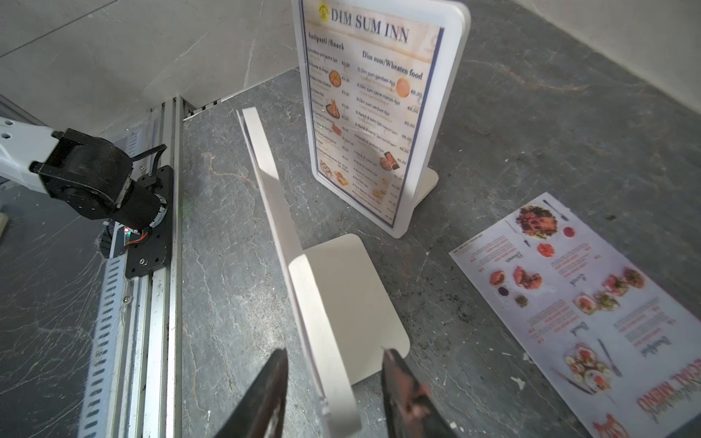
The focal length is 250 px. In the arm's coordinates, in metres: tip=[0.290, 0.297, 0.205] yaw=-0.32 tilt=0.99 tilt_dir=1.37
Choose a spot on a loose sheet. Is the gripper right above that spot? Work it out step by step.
Loose sheet: at (580, 295)
Where the gripper would land: (339, 359)
Gap right in the image ≈ 0.213 m
Gap up in the image ≈ 0.059 m
Image right, in the arm's axes = (cos(yaw), sin(yaw)) = (cos(-0.32), sin(-0.32)) = (0.949, -0.315)
Image up, in the arm's axes = (-sin(yaw), cos(yaw)) = (0.315, 0.949)
Move = gap right × image right + gap up × image up = 0.213 × (0.949, -0.315) + 0.059 × (0.315, 0.949) = (0.221, -0.011) m
Target = tip + move = (0.290, 0.297) + (0.221, -0.011) = (0.511, 0.286) m
Distance to move = √(0.221² + (-0.011)²) = 0.221 m
Lined up (within 0.02 m)? 0.221 ≥ 0.02, so no
